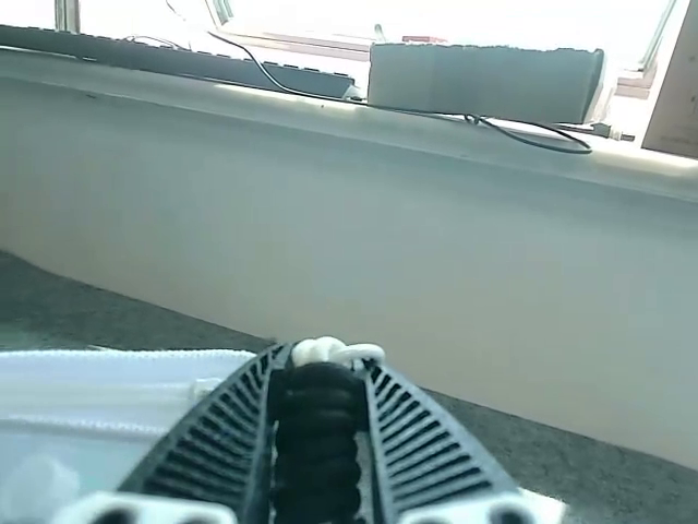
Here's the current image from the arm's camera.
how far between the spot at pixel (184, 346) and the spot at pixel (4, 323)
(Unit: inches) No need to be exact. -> 9 in
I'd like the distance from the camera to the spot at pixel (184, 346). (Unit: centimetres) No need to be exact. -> 56 cm
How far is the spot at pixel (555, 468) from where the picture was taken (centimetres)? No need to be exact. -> 45 cm
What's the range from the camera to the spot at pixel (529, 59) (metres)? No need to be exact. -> 0.40 m
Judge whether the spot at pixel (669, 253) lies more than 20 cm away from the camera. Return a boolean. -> true
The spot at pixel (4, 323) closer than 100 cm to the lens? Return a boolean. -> true
